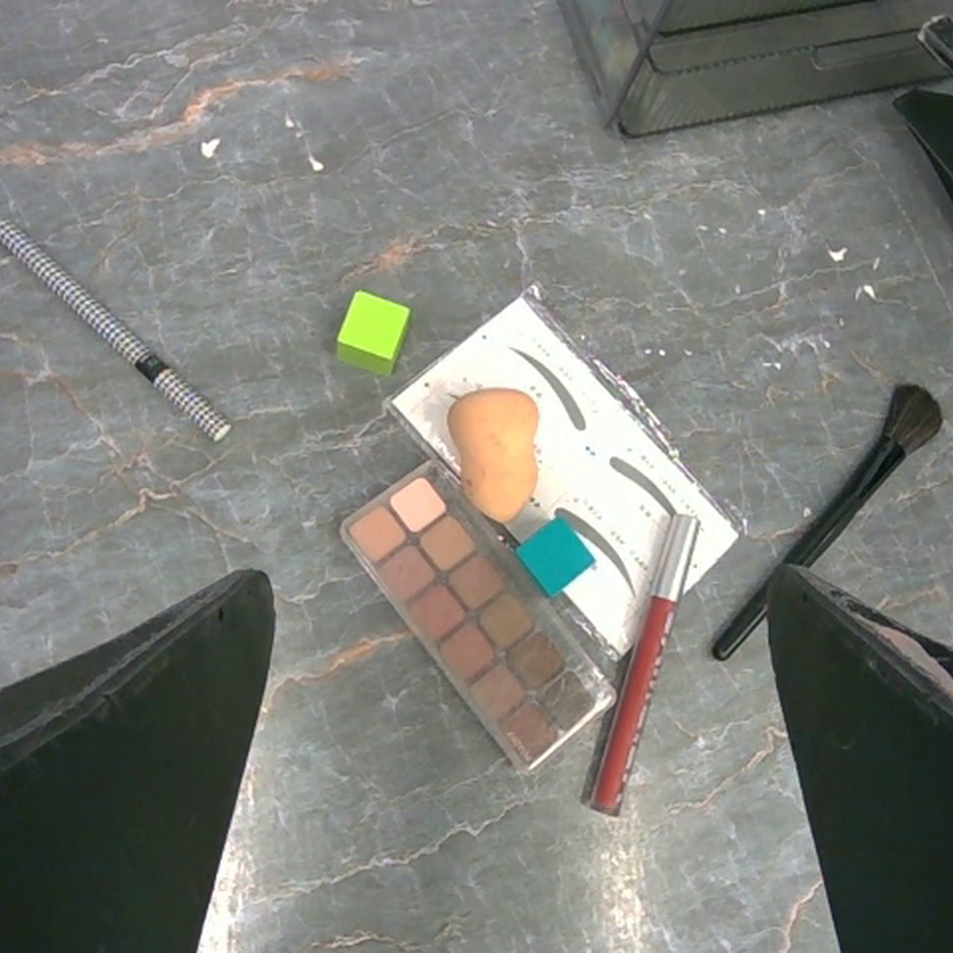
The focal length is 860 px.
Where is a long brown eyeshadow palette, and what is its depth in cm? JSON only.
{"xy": [441, 564], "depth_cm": 36.6}
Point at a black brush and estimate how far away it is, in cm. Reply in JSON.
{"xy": [914, 411], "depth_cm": 42.5}
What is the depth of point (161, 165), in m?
0.383
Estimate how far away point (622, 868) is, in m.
0.358
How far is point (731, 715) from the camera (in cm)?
38.2
